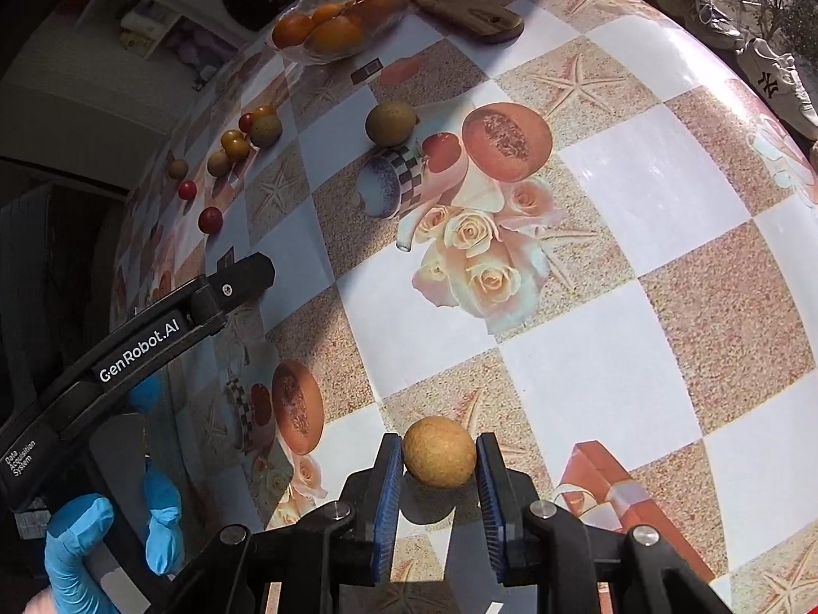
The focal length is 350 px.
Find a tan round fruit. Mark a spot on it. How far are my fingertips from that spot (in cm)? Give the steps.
Where the fingertips would meet: pixel (439, 452), depth ≈ 12.9 cm
Tan round fruit: pixel (437, 449), depth ≈ 10.7 cm
Ahead = object depth - fingertip depth = 10.7 - 12.9 = -2.2 cm
Right of the fingertips ≈ -0.1 cm
Down from the fingertips ≈ -0.7 cm
Total distance = sqrt(ahead^2 + right^2 + down^2) = sqrt((-2.2)^2 + (-0.1)^2 + (-0.7)^2) = 2.3 cm
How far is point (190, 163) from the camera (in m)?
0.29
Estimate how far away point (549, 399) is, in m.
0.13
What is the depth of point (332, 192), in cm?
17.9
